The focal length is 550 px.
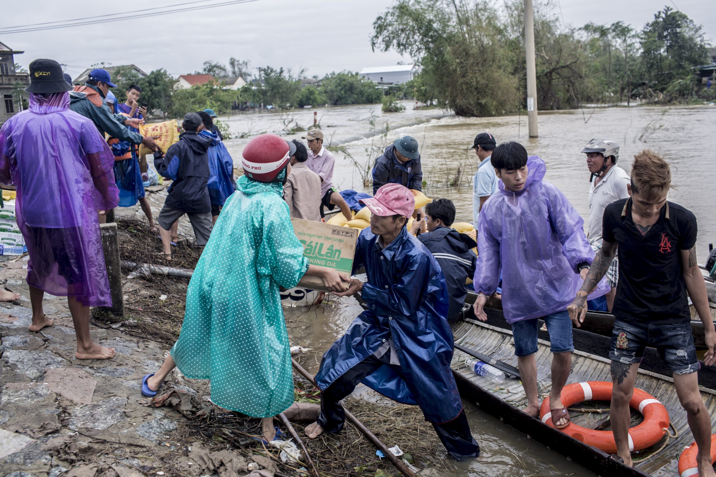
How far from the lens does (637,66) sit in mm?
50562

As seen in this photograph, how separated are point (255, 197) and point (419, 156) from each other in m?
4.32

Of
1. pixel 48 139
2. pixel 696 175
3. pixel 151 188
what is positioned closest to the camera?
pixel 48 139

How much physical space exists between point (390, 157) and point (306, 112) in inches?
1926

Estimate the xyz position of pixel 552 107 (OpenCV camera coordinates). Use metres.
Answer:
(15.51, -10.46, 43.69)

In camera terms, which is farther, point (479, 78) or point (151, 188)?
point (479, 78)

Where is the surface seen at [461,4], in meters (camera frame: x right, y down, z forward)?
(7.53, -17.03, 39.91)

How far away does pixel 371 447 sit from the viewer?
3.49 metres

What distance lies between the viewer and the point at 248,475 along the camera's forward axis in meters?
2.71

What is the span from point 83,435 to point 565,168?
16.3m

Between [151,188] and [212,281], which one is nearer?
[212,281]

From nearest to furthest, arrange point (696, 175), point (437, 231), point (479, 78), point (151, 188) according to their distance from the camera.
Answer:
1. point (437, 231)
2. point (151, 188)
3. point (696, 175)
4. point (479, 78)

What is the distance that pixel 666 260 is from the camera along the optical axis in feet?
9.35

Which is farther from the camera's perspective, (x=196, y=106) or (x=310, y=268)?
(x=196, y=106)

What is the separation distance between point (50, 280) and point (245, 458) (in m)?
1.73

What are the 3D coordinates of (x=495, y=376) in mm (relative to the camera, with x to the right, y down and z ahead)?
(1148, 1154, 4566)

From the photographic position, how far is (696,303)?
2.89 m

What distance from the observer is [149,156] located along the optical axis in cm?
1661

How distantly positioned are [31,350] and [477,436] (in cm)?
313

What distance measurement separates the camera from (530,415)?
3781mm

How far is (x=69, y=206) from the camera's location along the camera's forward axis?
11.2 feet

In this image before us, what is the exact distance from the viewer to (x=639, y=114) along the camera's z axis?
33.9 metres

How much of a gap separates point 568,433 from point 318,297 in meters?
3.29
